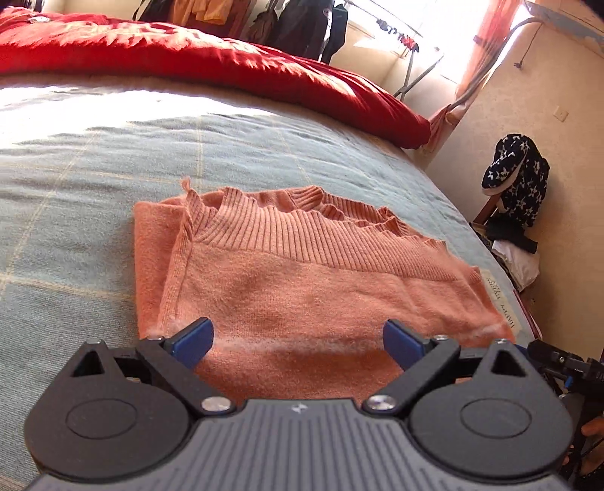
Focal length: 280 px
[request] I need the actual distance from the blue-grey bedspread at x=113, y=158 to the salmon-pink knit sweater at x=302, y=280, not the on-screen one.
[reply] About 25.6 centimetres.
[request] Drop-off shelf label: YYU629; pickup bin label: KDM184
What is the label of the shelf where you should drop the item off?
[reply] The drop-off shelf label is YYU629.
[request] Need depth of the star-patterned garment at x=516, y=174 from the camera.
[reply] It's 97.2 centimetres away.
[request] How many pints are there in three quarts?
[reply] There are six pints in three quarts.
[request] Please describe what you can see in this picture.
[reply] A folded salmon-coloured knit sweater lies on a bed with a blue-grey checked cover, with a gripper in the foreground, a rolled red cover behind and clothes hanging in the background.
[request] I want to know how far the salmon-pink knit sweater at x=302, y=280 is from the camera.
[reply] 22.7 centimetres or so.
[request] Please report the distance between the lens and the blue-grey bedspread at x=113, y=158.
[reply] About 26.1 centimetres.
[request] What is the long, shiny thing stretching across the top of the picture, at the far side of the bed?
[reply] It is a bunched-up red cover with a satiny look.
